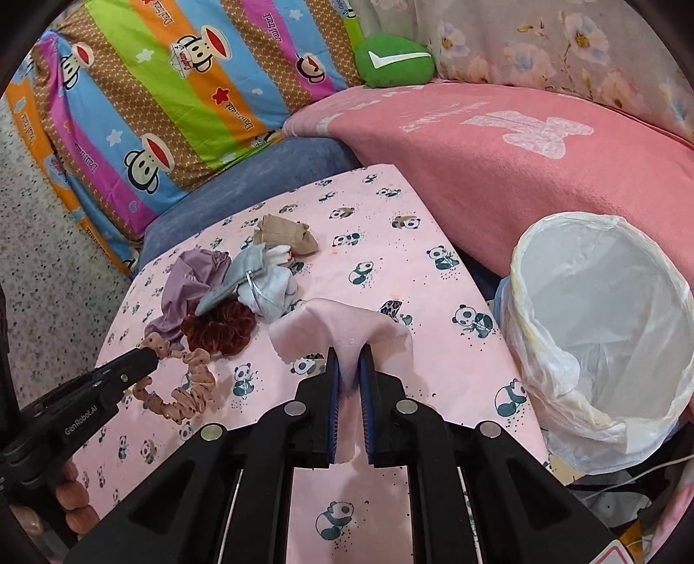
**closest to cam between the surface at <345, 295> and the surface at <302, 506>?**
the surface at <302, 506>

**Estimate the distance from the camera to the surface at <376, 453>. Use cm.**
6.4cm

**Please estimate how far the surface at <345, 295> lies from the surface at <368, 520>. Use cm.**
20.0cm

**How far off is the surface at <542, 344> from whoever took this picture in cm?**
15.1cm

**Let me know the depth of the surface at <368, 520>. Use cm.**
12.7cm

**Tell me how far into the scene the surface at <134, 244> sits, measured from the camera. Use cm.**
81.0cm

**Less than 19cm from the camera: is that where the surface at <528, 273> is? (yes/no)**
no

